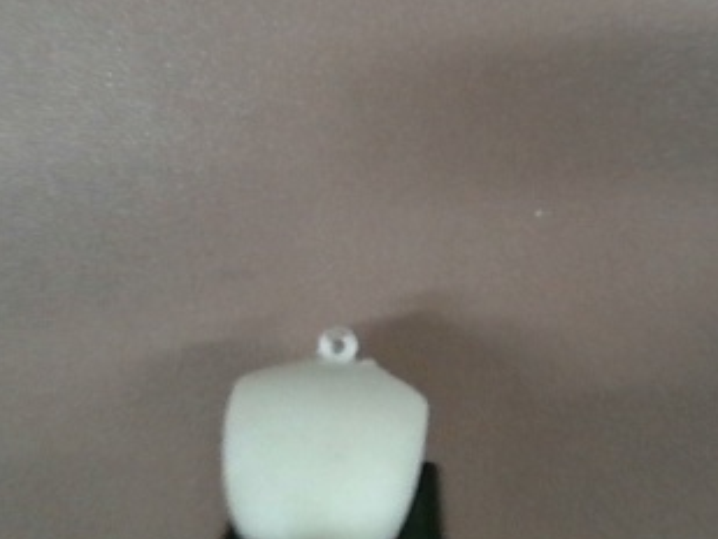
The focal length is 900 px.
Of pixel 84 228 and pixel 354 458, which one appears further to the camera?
pixel 84 228

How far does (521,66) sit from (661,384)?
0.07 m

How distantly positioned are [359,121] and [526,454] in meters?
0.08

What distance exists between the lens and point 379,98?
0.18 metres

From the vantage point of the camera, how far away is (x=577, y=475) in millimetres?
186

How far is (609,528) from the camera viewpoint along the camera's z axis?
18.7cm

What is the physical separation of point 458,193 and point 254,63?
0.05 m

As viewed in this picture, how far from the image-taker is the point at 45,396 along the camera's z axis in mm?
191

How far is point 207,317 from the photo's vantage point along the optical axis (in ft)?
0.61

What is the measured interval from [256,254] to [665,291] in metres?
0.08

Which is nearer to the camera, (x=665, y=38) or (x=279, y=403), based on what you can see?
(x=279, y=403)

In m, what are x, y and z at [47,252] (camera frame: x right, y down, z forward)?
(-0.063, -0.004, 0.186)

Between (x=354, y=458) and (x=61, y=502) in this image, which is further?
(x=61, y=502)

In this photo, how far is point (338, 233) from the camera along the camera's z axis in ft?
0.59

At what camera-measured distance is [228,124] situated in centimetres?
17.9

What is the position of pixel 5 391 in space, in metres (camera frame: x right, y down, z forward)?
(-0.073, 0.025, 0.192)

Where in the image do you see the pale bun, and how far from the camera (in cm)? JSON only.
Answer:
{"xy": [321, 444], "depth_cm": 13.6}

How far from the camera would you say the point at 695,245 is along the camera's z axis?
177mm
